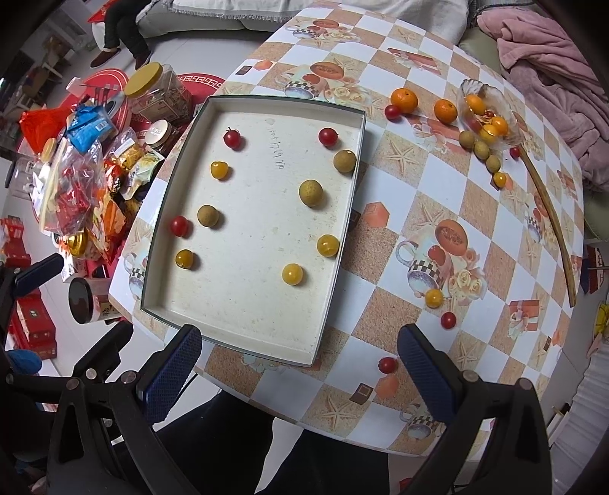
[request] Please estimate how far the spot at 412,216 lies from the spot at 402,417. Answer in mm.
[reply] about 252 mm
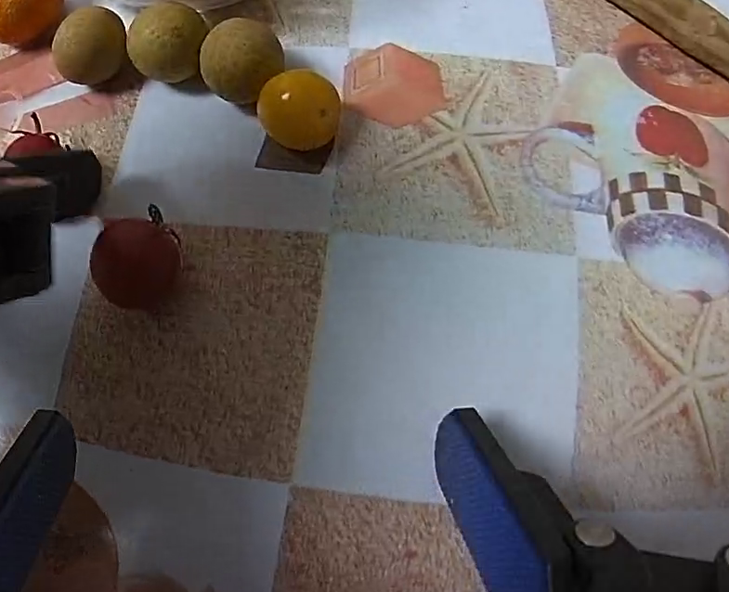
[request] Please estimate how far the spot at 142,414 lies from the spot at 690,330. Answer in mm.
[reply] about 145 mm
